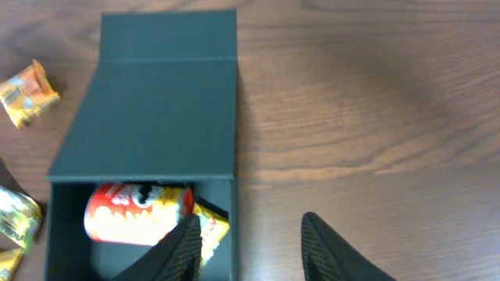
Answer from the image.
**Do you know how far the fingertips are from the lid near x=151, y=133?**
23.3 cm.

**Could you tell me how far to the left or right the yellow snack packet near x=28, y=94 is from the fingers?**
Left: 29.2 cm.

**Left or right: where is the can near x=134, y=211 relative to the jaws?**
Left.

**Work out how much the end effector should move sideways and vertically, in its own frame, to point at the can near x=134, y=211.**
Left: 12.3 cm; down: 11.4 cm.

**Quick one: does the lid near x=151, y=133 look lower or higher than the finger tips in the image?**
Higher.

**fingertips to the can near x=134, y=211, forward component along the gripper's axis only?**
14.3 cm.

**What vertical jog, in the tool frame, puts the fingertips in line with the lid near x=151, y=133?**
Down: 4.5 cm.

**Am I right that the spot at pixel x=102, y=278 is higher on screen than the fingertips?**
No.

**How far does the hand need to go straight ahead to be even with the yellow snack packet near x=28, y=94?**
25.2 cm.

